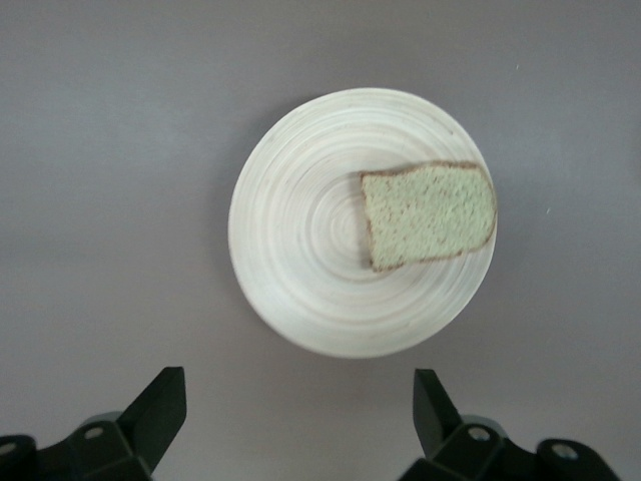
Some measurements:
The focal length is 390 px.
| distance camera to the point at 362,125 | 16.5 inches |
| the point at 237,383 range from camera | 19.5 inches |
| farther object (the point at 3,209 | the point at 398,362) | the point at 398,362 |
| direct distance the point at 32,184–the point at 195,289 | 8.1 inches |
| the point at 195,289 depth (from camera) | 18.3 inches |
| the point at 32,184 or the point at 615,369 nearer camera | the point at 32,184 |
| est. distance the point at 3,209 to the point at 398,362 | 19.6 inches |
